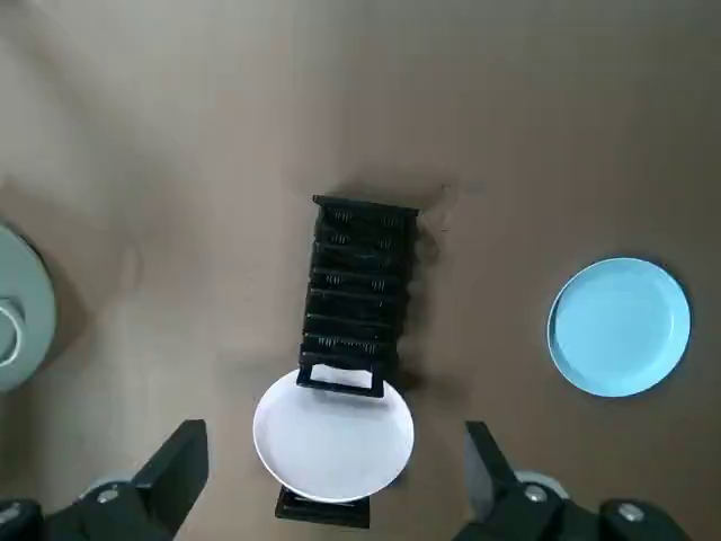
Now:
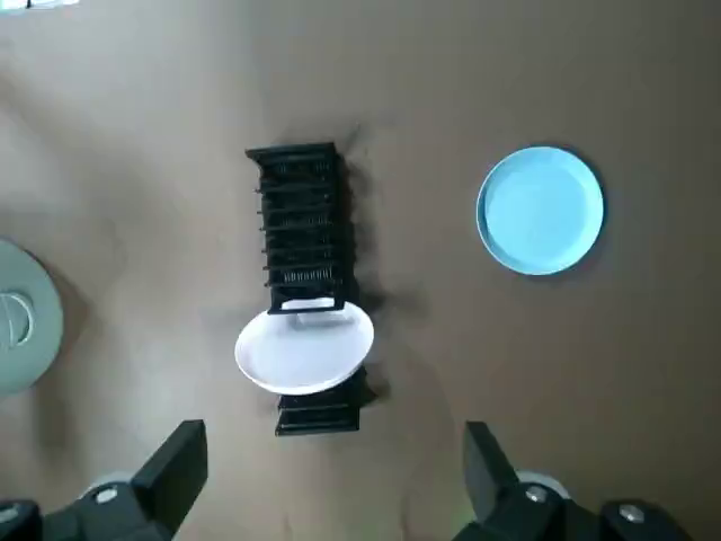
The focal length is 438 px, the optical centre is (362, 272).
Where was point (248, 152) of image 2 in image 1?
[315, 198]
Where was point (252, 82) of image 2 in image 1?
[331, 108]
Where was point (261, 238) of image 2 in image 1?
[304, 287]
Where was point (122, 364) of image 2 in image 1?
[112, 390]
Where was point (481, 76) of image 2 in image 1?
[592, 162]
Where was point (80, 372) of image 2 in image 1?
[62, 388]
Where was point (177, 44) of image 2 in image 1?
[253, 43]
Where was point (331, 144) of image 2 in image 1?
[411, 210]
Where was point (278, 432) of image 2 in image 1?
[280, 513]
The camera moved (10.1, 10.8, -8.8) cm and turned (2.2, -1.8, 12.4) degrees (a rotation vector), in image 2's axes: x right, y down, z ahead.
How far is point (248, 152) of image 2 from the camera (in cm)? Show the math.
Match in image 1: (315, 198)
Lens distortion: small
Corrected for the turn = (315, 198) rotated by (-2.2, 1.8, -12.4) degrees = (316, 225)
Disparity in y = 225 − 152 = 73 px
Pixels from centre = 225 − 272 = -47 px
Depth = (focal length × move down − pixels from centre × move ahead) ÷ disparity = (438 × 10.8 − (-47) × (-8.8)) ÷ 73 = (4730.4 − 413.6) ÷ 73 = 4316.8 ÷ 73 = 59.1 cm
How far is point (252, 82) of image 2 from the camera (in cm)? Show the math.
Match in image 1: (331, 108)
Lens distortion: small
Corrected for the turn = (331, 108) rotated by (-2.2, 1.8, -12.4) degrees = (313, 136)
Disparity in x = 313 − 252 = 61 px
Pixels from centre = 313 − 362 = -49 px
Depth = (focal length × move right − pixels from centre × move ahead) ÷ disparity = (438 × 10.1 − (-49) × (-8.8)) ÷ 61 = (4423.8 − 431.2) ÷ 61 = 3992.6 ÷ 61 = 65.5 cm
